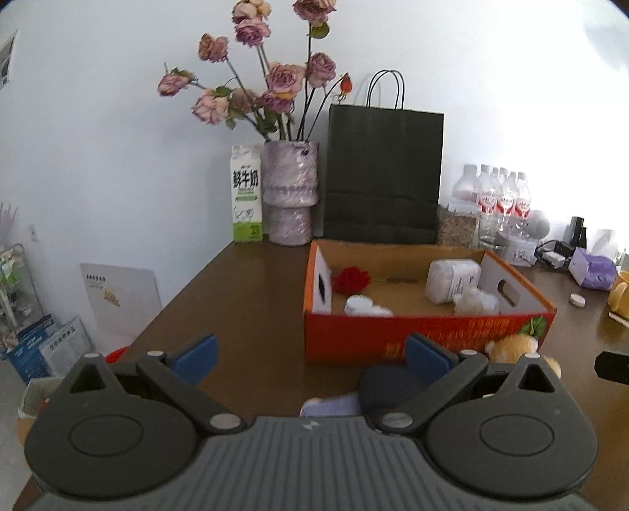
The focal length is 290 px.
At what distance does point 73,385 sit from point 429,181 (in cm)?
64.9

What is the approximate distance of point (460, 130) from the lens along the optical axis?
2.050ft

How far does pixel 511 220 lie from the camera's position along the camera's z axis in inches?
25.21

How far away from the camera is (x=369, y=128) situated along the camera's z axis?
0.574 metres

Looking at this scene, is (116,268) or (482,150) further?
(116,268)

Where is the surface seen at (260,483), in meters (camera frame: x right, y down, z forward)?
(-0.009, 0.039, 0.040)

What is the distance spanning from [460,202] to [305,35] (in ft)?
1.872

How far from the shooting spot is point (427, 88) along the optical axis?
1.957 ft

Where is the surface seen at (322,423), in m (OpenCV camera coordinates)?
(0.002, 0.035, 0.058)

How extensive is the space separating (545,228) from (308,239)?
659 millimetres

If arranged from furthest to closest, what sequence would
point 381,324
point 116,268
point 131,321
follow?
1. point 131,321
2. point 116,268
3. point 381,324

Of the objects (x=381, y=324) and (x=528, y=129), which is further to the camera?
(x=528, y=129)

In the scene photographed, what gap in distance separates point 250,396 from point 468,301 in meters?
0.298

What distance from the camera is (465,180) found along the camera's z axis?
67.0 cm

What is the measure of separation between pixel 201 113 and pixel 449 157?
1.930ft

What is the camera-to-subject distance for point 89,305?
3.320 feet

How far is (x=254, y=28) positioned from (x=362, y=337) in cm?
50.5

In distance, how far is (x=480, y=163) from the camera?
64.8 cm

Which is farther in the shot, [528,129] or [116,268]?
[116,268]

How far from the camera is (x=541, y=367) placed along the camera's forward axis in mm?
69

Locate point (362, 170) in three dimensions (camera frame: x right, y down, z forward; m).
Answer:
(0.108, -0.199, 0.603)

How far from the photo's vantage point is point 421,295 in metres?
0.464

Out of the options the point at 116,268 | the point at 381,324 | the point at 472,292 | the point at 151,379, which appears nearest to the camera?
the point at 151,379
